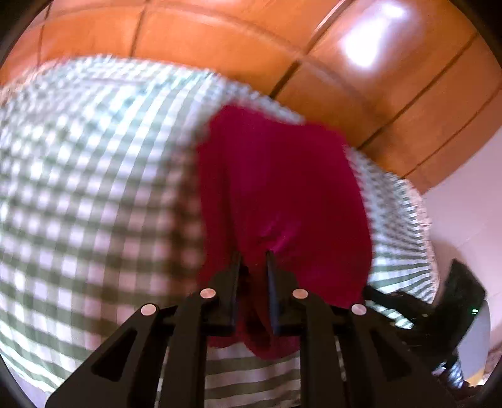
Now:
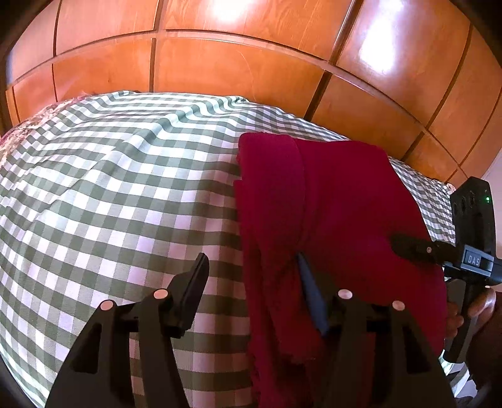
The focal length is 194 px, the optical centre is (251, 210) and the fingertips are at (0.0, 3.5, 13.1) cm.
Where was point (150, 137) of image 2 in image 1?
[128, 101]
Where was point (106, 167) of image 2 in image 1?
[87, 127]
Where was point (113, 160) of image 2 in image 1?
[93, 121]
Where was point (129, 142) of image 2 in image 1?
[108, 105]
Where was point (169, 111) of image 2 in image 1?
[146, 78]
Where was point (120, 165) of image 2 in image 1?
[100, 126]
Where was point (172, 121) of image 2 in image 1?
[149, 88]
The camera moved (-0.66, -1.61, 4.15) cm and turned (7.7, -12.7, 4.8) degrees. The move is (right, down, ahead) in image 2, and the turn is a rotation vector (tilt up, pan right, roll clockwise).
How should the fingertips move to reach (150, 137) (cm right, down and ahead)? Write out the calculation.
Match in image 1: (128, 101)
Lens distortion: too large to triangulate
Estimated depth ≈ 20.1 cm
Right of the camera ≈ -12.3 cm
Down from the camera ≈ -9.0 cm
Offset = (right, down, depth) - fingertips = (-12.3, -9.0, 20.1) - (0.0, 3.5, 13.1) = (-12.3, -12.5, 7.0) cm
Between the fingers? no
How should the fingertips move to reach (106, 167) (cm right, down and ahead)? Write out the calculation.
Match in image 1: (87, 127)
Lens distortion: too large to triangulate
Estimated depth ≈ 15.8 cm
Right of the camera ≈ -15.3 cm
Down from the camera ≈ -4.6 cm
Offset = (right, down, depth) - fingertips = (-15.3, -4.6, 15.8) - (0.0, 3.5, 13.1) = (-15.3, -8.1, 2.7) cm
Between the fingers? no
